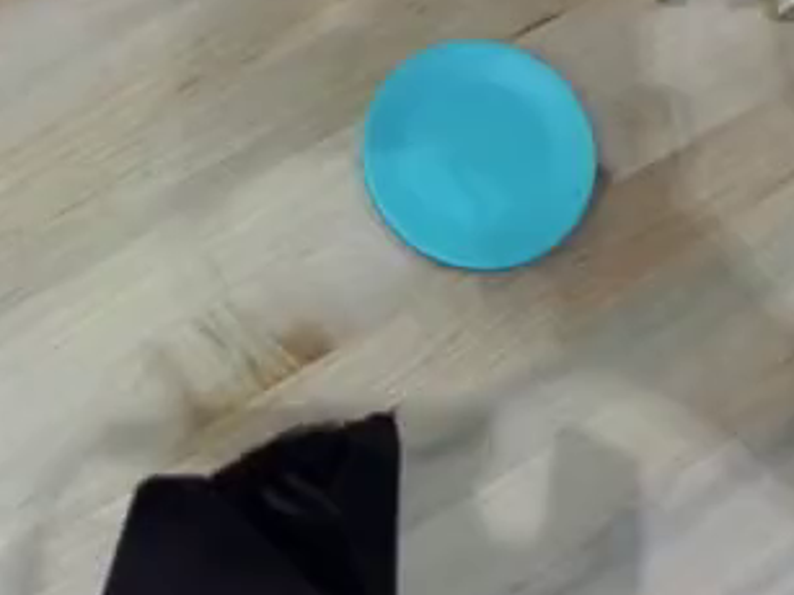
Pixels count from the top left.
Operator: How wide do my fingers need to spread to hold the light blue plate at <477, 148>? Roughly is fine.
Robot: About 11 centimeters, judging by the image.
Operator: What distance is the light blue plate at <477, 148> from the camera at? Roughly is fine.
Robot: About 46 centimeters from the camera.
